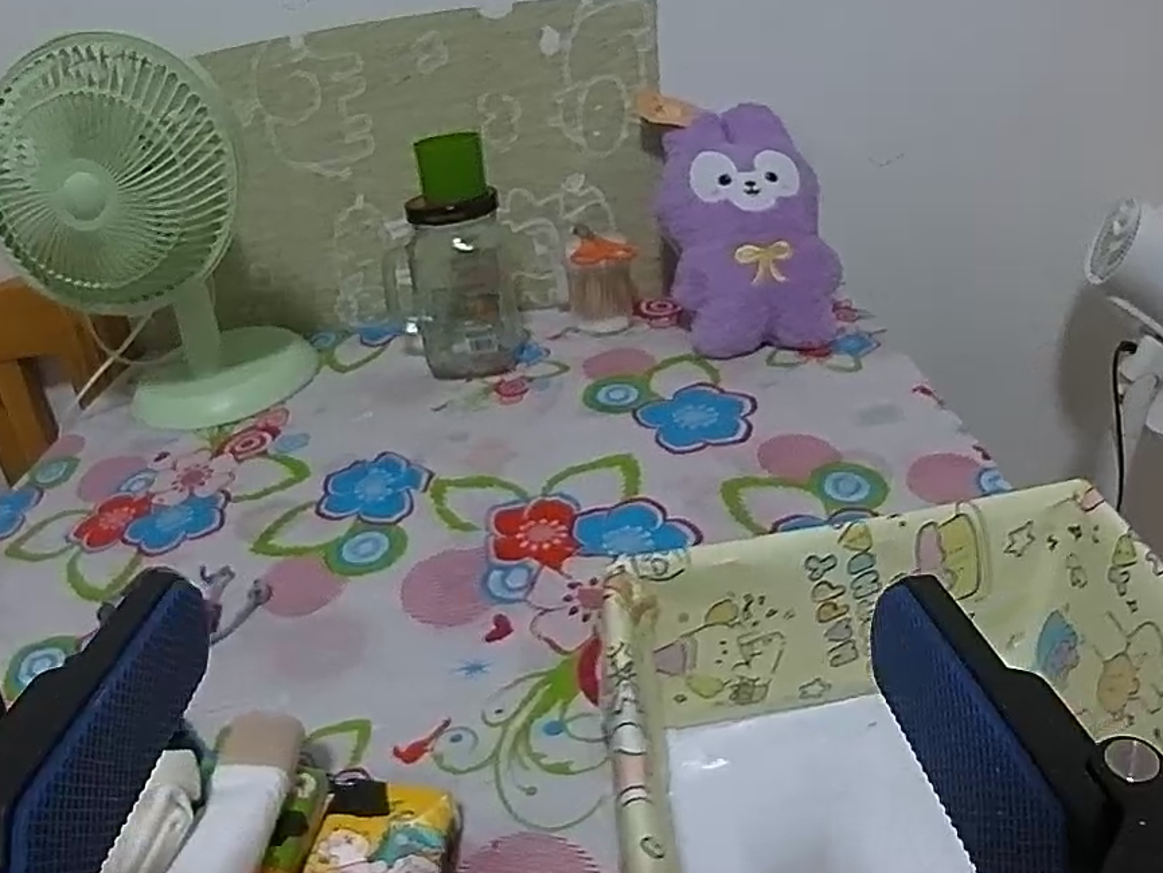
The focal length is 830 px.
[request] When swapping the purple plush bunny and the green lid, which object travels toward the right of the frame: the green lid or the purple plush bunny? Format: JSON
[reply] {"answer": "the green lid"}
[request] Suppose a pointer is wrongly resting on the green desk fan instead of the green lid. To fix it, should it slide left or right in the picture? Format: JSON
[reply] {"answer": "right"}
[request] Sliding the purple plush bunny straight sideways in the image until it meets the green desk fan, which direction would it travel: right or left? Format: JSON
[reply] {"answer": "left"}
[request] If you stood behind the camera looking the way it points, which hand would be on the side of the yellow-green cartoon-print box at x=757, y=626: left or right? Format: JSON
[reply] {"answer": "right"}
